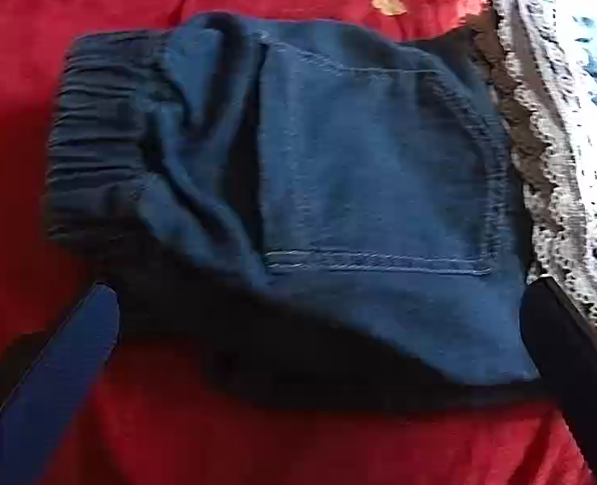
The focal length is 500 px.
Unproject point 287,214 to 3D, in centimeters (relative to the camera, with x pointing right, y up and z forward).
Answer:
(-0.3, 0.9, 16.1)

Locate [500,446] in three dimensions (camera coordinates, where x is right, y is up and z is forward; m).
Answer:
(0.078, -0.084, 0.176)

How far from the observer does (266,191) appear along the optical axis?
160 millimetres

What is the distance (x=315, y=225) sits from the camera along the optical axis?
6.48 inches

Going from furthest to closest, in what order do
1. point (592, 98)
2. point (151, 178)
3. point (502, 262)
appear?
point (592, 98), point (502, 262), point (151, 178)

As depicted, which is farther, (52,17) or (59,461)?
(52,17)

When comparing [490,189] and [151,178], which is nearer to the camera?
[151,178]

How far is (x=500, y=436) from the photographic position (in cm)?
17.6

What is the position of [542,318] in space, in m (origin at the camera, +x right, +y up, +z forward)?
(0.053, -0.019, 0.101)

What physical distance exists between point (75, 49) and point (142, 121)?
4.2 cm

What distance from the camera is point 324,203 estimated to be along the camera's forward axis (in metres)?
0.17

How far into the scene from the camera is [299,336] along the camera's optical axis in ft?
0.48

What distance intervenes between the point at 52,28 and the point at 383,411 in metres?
0.24

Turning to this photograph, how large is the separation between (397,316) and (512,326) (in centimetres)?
5.8

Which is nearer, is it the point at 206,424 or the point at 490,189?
the point at 206,424

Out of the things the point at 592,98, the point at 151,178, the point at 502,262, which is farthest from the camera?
the point at 592,98

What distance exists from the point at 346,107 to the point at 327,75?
1.7cm

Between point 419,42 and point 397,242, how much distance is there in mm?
126

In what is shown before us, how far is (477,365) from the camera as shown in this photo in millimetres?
162

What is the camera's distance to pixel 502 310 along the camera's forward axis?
18.3 centimetres

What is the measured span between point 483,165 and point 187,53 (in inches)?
5.26

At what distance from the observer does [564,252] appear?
0.20 metres

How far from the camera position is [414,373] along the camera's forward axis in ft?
0.50
